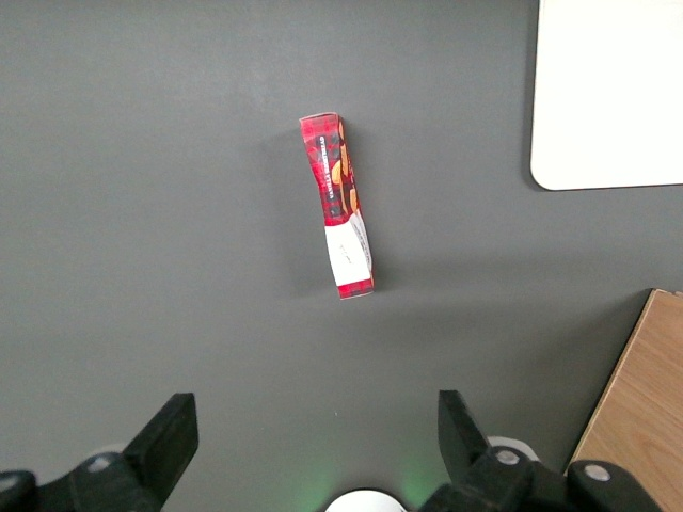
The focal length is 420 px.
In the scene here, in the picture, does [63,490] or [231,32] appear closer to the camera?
[63,490]

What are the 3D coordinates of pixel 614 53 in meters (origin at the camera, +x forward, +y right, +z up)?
(0.514, 0.336, 0.259)

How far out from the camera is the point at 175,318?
616 mm

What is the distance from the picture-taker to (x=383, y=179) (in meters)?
0.559

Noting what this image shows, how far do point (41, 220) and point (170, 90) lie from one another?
0.870 feet

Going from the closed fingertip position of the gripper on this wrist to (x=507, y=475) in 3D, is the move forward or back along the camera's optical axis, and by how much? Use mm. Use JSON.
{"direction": "back", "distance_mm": 68}

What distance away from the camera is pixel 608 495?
0.287 ft

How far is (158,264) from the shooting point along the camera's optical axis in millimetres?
595

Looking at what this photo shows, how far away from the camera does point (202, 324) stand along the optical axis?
2.027 feet

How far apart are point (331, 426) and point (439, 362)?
0.200m

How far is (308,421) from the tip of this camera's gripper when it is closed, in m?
0.535

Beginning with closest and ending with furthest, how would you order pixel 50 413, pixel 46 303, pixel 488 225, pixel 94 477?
pixel 94 477, pixel 488 225, pixel 46 303, pixel 50 413

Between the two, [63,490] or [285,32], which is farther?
[285,32]

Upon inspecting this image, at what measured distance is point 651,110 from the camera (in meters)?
0.529

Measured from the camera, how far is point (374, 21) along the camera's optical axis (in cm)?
51.2

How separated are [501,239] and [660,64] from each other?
28.4cm

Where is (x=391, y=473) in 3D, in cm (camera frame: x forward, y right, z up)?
(67.7, 7.7, -34.8)

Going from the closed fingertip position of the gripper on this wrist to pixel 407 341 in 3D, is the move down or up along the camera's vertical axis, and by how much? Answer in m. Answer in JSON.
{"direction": "down", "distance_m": 0.067}

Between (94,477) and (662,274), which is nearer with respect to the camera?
(94,477)

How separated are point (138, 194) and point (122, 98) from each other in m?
0.125

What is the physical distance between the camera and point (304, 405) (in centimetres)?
64.9

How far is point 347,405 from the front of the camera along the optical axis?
648 millimetres

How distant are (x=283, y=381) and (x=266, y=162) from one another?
1.079 feet

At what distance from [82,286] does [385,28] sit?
0.554 meters

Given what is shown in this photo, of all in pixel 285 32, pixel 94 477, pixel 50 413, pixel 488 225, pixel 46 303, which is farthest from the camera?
pixel 50 413

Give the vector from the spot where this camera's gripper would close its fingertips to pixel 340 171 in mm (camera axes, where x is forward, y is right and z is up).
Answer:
(301, 8, 154)

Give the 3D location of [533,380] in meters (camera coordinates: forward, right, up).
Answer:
(0.630, 0.288, -0.182)
